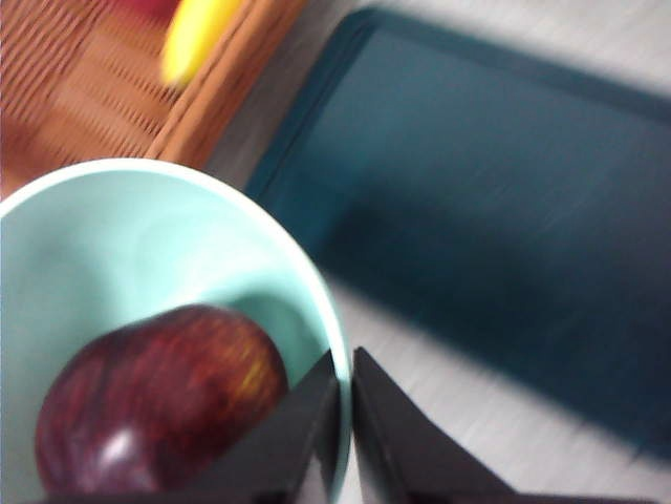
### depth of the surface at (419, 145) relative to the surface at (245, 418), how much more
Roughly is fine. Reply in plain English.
The surface at (419, 145) is 15 cm farther back.

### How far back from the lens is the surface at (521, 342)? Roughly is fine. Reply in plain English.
I'd estimate 23 cm.

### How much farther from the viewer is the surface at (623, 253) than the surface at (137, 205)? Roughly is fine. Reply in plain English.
Just about 9 cm.

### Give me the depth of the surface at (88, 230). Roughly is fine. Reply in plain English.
Roughly 14 cm.

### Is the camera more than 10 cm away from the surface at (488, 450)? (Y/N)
Y

